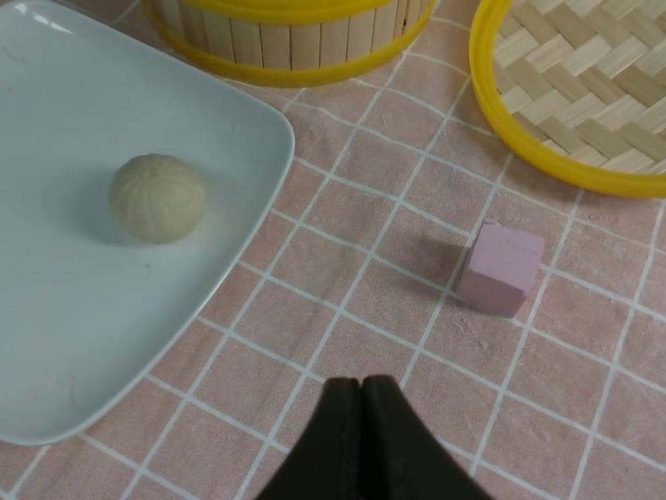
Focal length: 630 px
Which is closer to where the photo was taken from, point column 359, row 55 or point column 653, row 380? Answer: point column 653, row 380
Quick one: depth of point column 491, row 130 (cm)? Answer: 41.5
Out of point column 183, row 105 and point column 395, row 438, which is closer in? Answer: point column 395, row 438
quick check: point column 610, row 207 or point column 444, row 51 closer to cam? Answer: point column 610, row 207
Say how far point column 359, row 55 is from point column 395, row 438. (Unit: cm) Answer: 36.7
